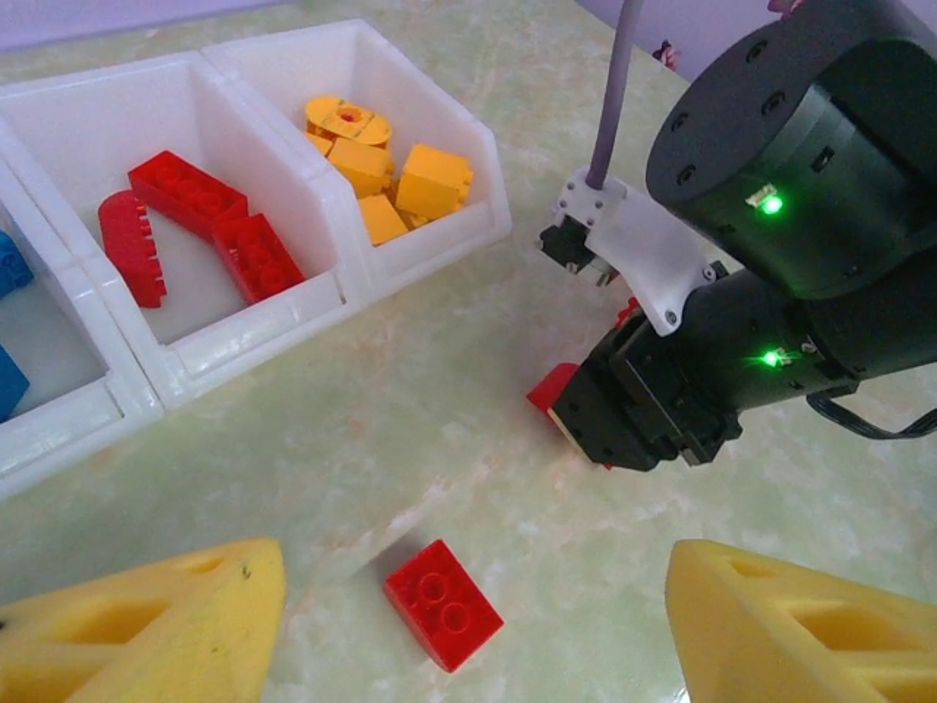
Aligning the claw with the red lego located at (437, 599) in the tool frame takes 17 mm to the left and 151 mm down.
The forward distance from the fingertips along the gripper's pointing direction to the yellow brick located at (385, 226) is 282 mm.
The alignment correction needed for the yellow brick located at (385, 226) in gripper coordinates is 58 mm to the left and 35 mm down.
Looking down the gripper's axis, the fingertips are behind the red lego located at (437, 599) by 102 mm.
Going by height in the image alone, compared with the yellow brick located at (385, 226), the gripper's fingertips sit lower.
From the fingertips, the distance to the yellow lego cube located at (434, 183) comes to 298 mm.
